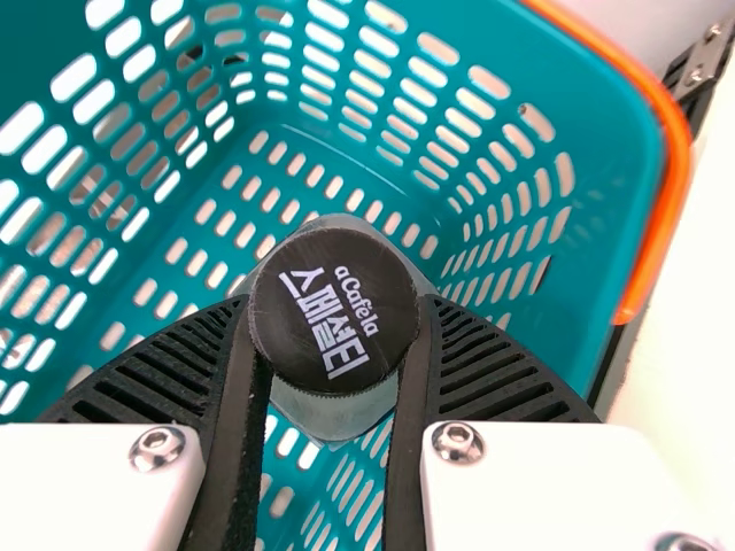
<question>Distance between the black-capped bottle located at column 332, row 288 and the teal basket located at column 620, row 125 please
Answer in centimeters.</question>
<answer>17.2 cm</answer>
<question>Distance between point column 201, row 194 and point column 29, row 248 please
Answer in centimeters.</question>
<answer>13.2 cm</answer>
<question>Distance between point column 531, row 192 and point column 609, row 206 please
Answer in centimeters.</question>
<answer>7.8 cm</answer>
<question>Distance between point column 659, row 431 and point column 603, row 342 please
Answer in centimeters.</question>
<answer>10.4 cm</answer>
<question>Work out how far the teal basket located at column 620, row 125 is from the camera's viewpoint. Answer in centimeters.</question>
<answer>20.0 cm</answer>
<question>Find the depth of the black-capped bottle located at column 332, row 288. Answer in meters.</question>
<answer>0.100 m</answer>
